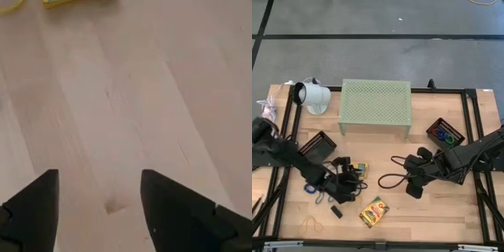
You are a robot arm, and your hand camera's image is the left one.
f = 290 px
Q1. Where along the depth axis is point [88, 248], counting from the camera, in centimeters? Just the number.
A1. 22.6

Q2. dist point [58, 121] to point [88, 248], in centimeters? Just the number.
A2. 10.9

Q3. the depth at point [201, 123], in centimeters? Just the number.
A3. 25.2

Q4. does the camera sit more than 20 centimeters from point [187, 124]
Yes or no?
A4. yes

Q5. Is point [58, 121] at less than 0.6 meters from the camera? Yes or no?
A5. yes

